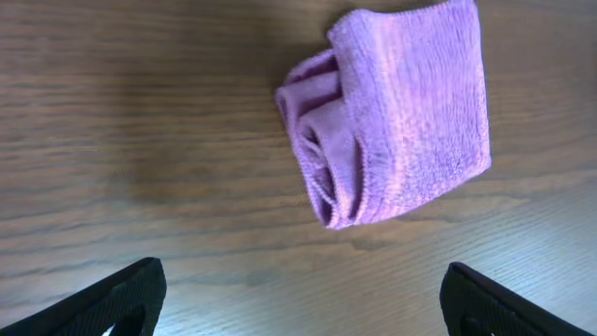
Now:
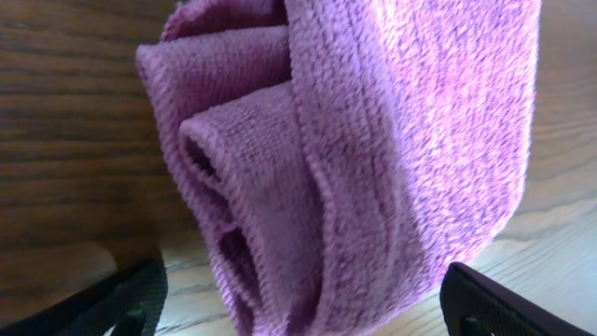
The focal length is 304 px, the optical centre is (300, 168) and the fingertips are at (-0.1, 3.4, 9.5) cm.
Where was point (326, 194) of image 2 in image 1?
[362, 146]
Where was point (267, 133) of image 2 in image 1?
[335, 120]
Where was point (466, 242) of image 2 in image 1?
[446, 177]
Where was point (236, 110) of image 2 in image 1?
[320, 111]
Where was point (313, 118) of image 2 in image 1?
[354, 112]
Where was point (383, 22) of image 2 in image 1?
[387, 62]
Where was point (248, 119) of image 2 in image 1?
[326, 114]
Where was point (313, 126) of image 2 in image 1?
[355, 116]
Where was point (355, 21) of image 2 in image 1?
[371, 67]
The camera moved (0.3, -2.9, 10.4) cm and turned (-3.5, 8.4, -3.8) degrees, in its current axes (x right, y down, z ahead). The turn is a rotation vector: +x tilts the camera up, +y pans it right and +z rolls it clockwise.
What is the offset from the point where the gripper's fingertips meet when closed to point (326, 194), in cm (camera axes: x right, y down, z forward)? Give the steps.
Match in image 1: (362, 146)
Lens distortion: small
Corrected for the turn = (362, 146) rotated by (3.5, -8.4, 3.8) degrees = (319, 130)
Shift in y = 130 - 194 = -64 px
Pixels from centre = 130 - 168 = -38 px
Depth = (focal length * move down - pixels from centre * move ahead) / shift = (304 * (-2.9) - (-38) * 10.4) / (-64) = (-881.6 - (-395.2)) / (-64) = -486.4 / (-64) = 7.6 cm
Right of the camera = (x - centre x) * depth / focal length = (326 - 300) * 7.6 / 304 = 0.7 cm
Down from the camera = (y - centre y) * depth / focal length = (194 - 168) * 7.6 / 304 = 0.7 cm
Offset = (right, down, depth) - fingertips = (0.7, 0.7, 7.6) - (-0.1, 3.4, 9.5) = (0.8, -2.7, -1.9) cm
If I closed now, would that point be between the fingertips? no
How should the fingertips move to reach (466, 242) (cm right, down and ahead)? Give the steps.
Match in image 1: (446, 177)
Lens distortion: small
Corrected for the turn = (446, 177) rotated by (3.5, -8.4, 3.8) degrees = (394, 166)
Shift in y = 166 - 242 = -76 px
Pixels from centre = 166 - 168 = -2 px
Depth = (focal length * move down - pixels from centre * move ahead) / shift = (304 * (-2.9) - (-2) * 10.4) / (-76) = (-881.6 - (-20.8)) / (-76) = -860.8 / (-76) = 11.3 cm
Right of the camera = (x - centre x) * depth / focal length = (466 - 300) * 11.3 / 304 = 6.2 cm
Down from the camera = (y - centre y) * depth / focal length = (242 - 168) * 11.3 / 304 = 2.8 cm
Offset = (right, down, depth) - fingertips = (6.2, 2.8, 11.3) - (-0.1, 3.4, 9.5) = (6.3, -0.6, 1.8) cm
If I closed now, would that point be between the fingertips? no
